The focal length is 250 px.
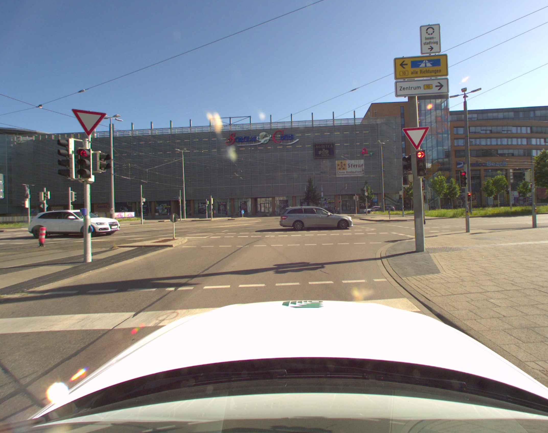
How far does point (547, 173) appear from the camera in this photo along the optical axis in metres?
22.7

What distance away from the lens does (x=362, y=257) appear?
736 cm

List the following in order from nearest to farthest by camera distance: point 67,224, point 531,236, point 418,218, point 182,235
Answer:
point 531,236 → point 182,235 → point 67,224 → point 418,218

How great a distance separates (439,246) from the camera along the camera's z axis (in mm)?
8053

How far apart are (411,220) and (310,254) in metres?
17.0

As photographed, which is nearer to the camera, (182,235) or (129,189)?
(182,235)

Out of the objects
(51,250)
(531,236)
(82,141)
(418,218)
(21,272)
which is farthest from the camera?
(418,218)

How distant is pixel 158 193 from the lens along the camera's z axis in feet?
224

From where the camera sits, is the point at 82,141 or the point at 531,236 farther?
the point at 531,236

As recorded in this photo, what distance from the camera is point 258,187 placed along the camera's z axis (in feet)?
210

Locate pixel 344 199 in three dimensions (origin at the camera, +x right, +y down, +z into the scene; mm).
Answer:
(18573, -4389, 63159)

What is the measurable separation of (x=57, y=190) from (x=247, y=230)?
8085cm

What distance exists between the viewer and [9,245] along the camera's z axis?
13403 mm

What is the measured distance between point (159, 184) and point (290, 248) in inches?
2644

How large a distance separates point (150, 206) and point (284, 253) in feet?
225

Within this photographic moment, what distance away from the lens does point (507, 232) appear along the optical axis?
1073 cm

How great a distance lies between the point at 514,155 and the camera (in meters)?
60.4

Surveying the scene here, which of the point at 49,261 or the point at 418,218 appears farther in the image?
the point at 418,218

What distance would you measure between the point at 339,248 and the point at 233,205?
58043mm

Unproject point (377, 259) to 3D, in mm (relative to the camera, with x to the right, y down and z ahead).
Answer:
(2981, 1228, 6929)

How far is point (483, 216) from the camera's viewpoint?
21366 mm

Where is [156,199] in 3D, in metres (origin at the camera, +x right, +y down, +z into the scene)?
(-30.05, -4.47, 68.10)

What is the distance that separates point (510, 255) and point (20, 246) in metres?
18.7
